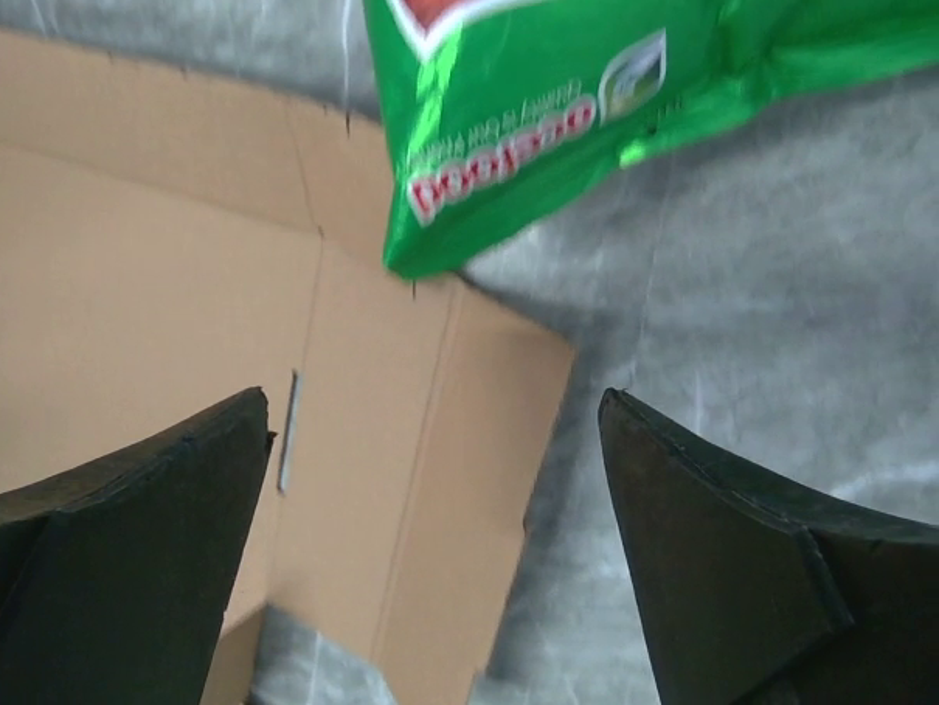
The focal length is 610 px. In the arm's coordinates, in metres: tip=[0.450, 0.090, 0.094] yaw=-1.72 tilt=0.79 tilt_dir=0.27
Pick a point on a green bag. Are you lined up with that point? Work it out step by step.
Green bag: pixel (567, 69)
Going straight down, the gripper lands at: (527, 345)
Error right in the picture ≈ 0.034 m
Error up in the picture ≈ 0.073 m
Picture right, in the arm's axes = (cos(yaw), sin(yaw)) = (cos(-1.72), sin(-1.72)) = (-0.149, -0.989)
Picture up, in the arm's axes = (-sin(yaw), cos(yaw)) = (0.989, -0.149)
Move = error right · picture right + error up · picture up = 0.034 · (-0.149, -0.989) + 0.073 · (0.989, -0.149) = (0.067, -0.045) m
Target = tip + move = (0.450, 0.090) + (0.067, -0.045) = (0.517, 0.045) m
Distance to move = √(0.067² + (-0.045)²) = 0.081 m
Lined up (within 0.02 m)? 0.081 ≥ 0.02, so no
